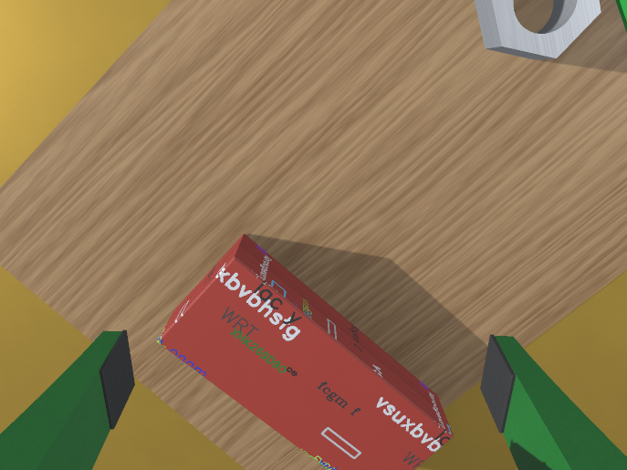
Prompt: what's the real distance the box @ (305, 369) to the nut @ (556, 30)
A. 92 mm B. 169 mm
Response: B.

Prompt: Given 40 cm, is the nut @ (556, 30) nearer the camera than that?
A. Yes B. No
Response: A.

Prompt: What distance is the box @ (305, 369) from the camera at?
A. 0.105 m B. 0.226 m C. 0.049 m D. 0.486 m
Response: B.

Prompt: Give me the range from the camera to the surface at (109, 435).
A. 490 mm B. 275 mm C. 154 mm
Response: B.

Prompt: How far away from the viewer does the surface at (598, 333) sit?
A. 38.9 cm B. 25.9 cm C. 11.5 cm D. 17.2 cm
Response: B.

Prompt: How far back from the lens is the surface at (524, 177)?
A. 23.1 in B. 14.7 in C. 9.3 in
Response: C.

